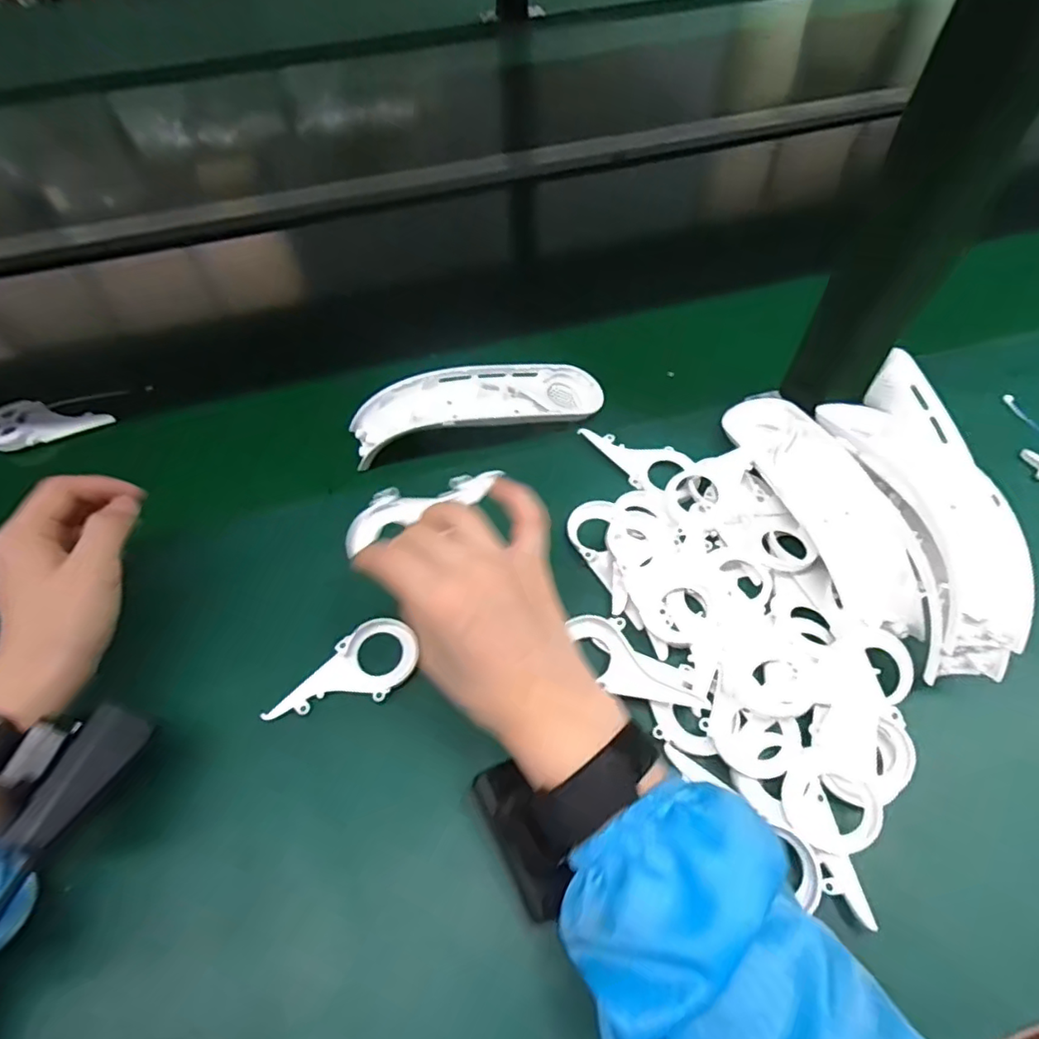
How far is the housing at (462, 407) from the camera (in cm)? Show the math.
Opposite edges: (351, 431), (592, 376)
Real size ~ 19.3 cm
Apparent size = sqrt((592 - 351)**2 + (431 - 376)**2) = 247 px
Focal length ~ 600 px
Distance from the camera = focal length * real size / apparent size = 600 * 19.3 / 247 = 46.9 cm
